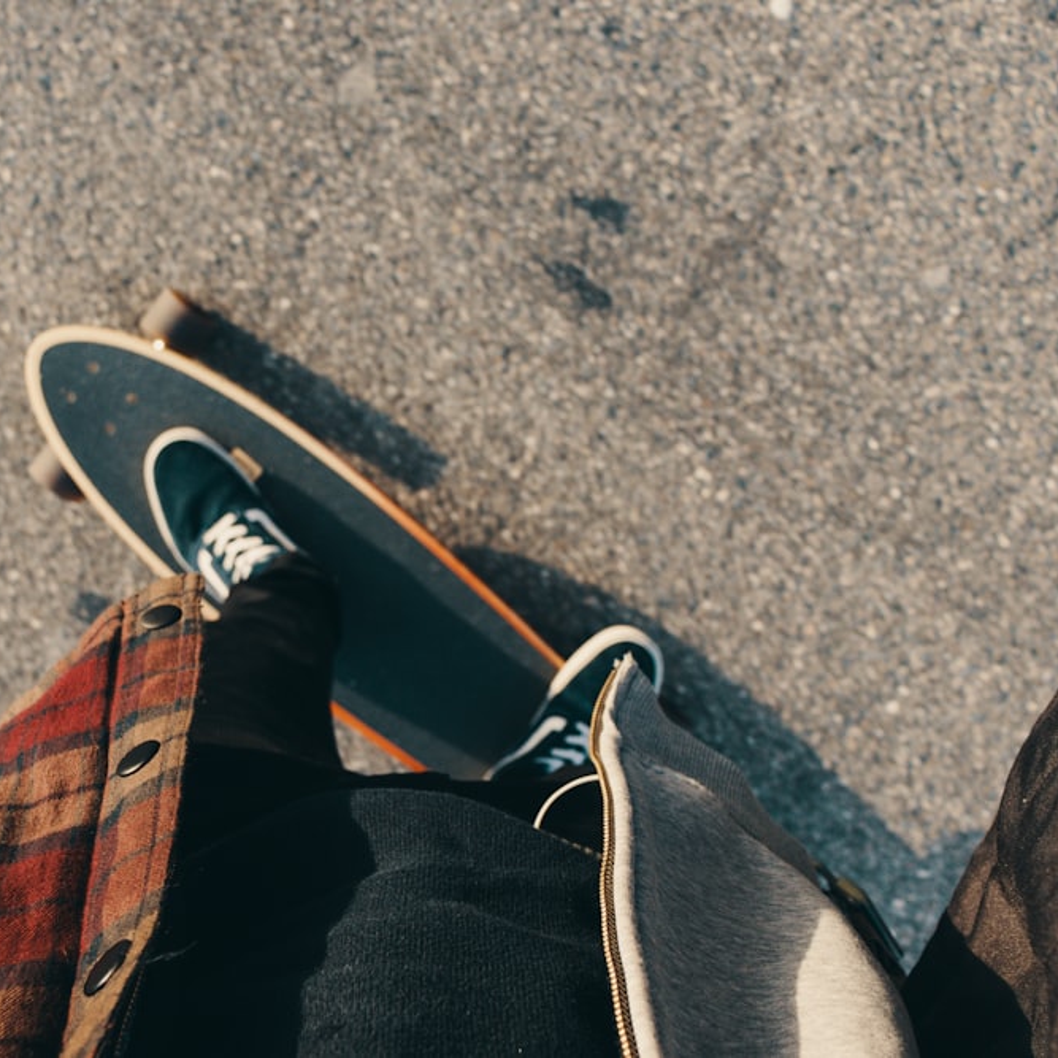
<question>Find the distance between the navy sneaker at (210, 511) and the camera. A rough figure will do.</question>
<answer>Around 1.4 metres.</answer>
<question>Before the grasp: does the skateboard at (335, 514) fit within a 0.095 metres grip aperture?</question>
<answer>no</answer>
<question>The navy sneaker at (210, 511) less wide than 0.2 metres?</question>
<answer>yes</answer>
